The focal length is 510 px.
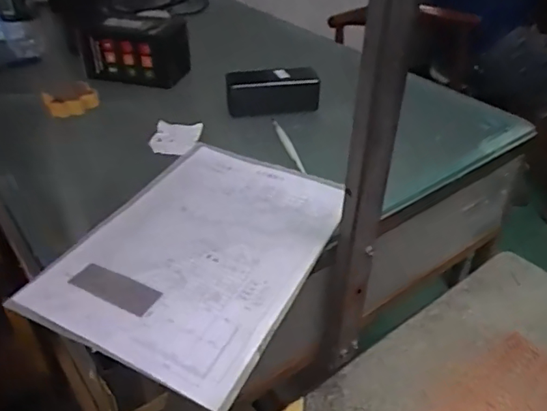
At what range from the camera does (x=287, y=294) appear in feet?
1.497

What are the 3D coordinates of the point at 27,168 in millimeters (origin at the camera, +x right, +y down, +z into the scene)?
(-379, -57, 786)

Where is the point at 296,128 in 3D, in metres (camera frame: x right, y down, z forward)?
(0.034, -0.114, 0.759)

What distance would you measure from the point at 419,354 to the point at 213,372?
388 millimetres

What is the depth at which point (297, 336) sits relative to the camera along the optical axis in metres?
0.574

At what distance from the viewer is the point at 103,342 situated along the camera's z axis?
409mm

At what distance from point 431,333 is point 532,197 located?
128.0 centimetres

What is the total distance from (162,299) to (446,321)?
0.457 metres

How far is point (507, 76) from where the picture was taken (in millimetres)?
1464

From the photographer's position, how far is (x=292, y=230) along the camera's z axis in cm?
53.1

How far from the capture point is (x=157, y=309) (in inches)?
17.35

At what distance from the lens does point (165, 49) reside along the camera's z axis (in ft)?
2.423

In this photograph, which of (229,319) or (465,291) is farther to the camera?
(465,291)

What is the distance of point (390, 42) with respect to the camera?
0.397 metres

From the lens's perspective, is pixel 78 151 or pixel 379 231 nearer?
pixel 379 231

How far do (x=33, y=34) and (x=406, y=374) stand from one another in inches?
31.38

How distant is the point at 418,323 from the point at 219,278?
0.383 meters

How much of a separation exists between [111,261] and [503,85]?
1362 millimetres

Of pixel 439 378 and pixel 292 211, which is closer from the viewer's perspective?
pixel 292 211

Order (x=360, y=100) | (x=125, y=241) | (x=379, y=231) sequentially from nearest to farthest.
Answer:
(x=360, y=100)
(x=125, y=241)
(x=379, y=231)

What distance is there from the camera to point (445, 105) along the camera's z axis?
74.3 centimetres

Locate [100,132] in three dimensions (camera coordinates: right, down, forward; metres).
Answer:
(-0.240, -0.102, 0.708)

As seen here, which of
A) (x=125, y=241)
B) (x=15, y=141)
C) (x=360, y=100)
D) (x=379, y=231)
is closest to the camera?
(x=360, y=100)
